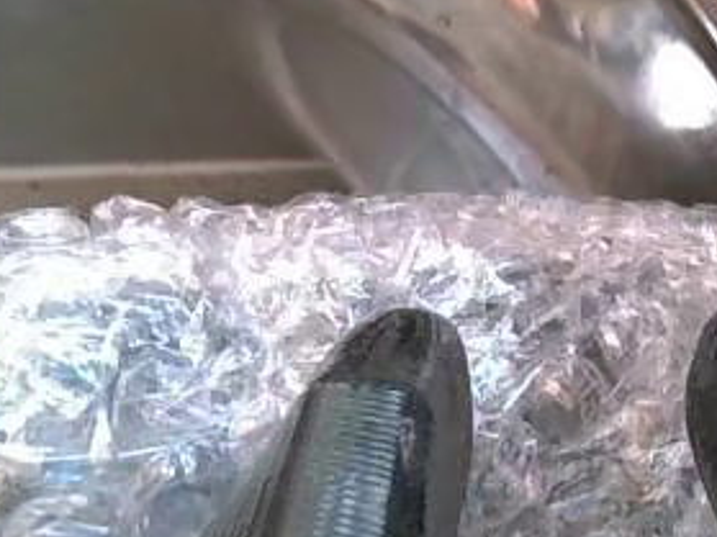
**Question:** Is point (x=327, y=222) in front of point (x=623, y=502), as seen from the camera? Return a boolean.
**Answer:** false

**Question:** Is point (x=522, y=360) in front of point (x=14, y=152), as seen from the camera? Return a boolean.
**Answer:** true

**Question:** Please determine how far apart point (x=152, y=325) and point (x=522, y=360) are. Roughly is fine. Tell me briefly.
**Answer:** ~40 millimeters

**Question:** Estimate the camera's range to point (x=188, y=414). Roughly is fine. Tell me briefly.
**Answer:** 103 millimeters, roughly.

**Question:** how about point (x=152, y=325), is it farther than 90 millimeters from the camera
Return a boolean.
**Answer:** true

